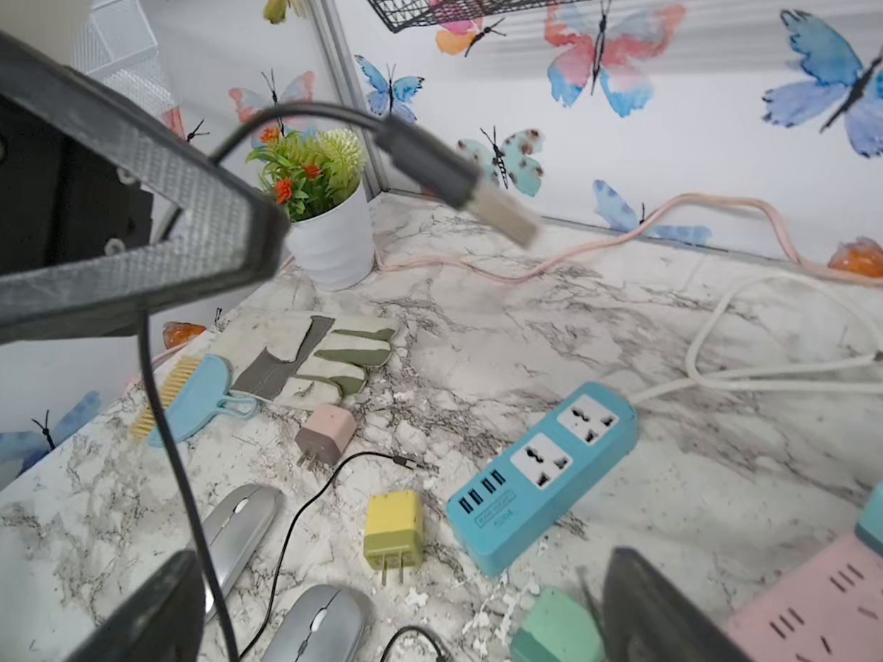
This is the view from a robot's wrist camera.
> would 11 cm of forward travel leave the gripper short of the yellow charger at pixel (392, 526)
yes
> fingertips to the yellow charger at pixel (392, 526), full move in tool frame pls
left: 0.1 cm, then down: 20.3 cm, then forward: 18.6 cm
